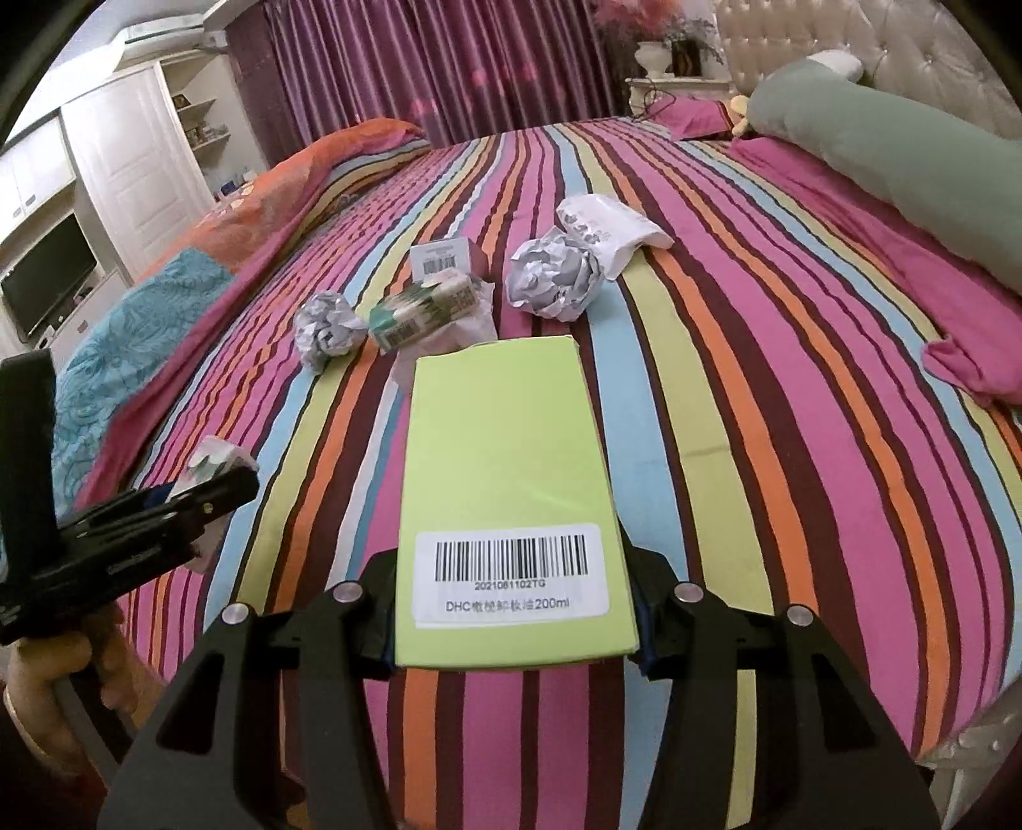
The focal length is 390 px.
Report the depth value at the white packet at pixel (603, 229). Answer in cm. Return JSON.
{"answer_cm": 30.9}
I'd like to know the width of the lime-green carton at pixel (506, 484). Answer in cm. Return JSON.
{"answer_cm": 5.0}
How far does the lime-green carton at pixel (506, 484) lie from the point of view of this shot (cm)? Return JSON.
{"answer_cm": 9.2}
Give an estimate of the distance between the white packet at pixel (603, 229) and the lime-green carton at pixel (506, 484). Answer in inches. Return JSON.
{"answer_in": 11.6}
